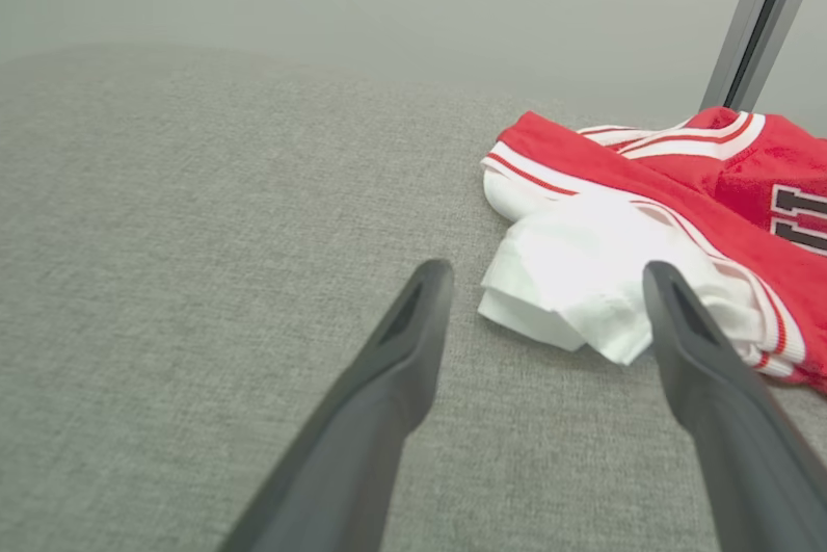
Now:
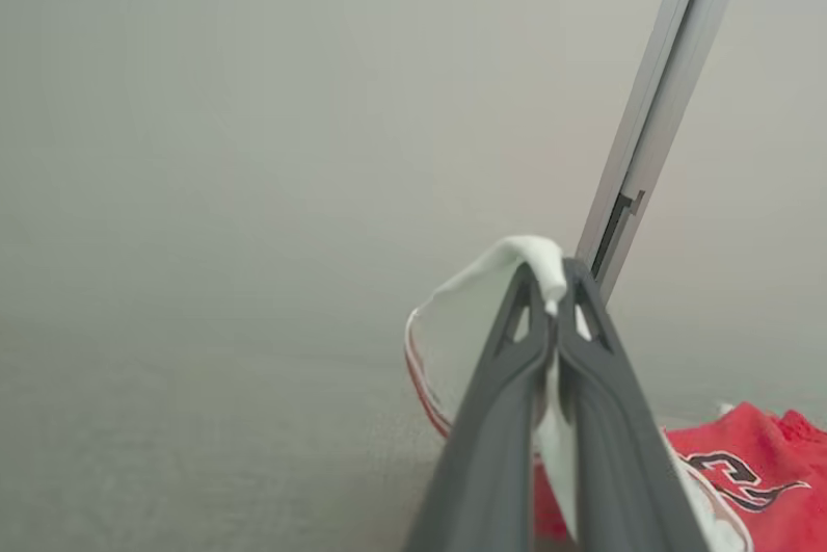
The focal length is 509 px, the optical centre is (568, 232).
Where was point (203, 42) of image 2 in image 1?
out of view
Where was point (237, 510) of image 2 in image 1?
[439, 152]
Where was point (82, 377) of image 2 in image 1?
[278, 68]
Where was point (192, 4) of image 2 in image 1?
out of view
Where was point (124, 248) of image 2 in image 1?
[288, 15]
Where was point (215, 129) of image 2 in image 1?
out of view
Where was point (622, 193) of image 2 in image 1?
out of view
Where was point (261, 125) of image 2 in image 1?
out of view
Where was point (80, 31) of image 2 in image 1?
out of view
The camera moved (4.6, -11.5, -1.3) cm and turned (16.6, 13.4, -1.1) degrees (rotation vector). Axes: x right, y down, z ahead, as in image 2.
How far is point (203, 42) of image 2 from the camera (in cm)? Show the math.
Match in image 1: out of view, so can't triangulate
Depth by eye ≈ 50.5 cm
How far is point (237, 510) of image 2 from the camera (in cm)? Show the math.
Match in image 1: (439, 152)
Lens distortion: too large to triangulate
Depth by eye ≈ 25.7 cm
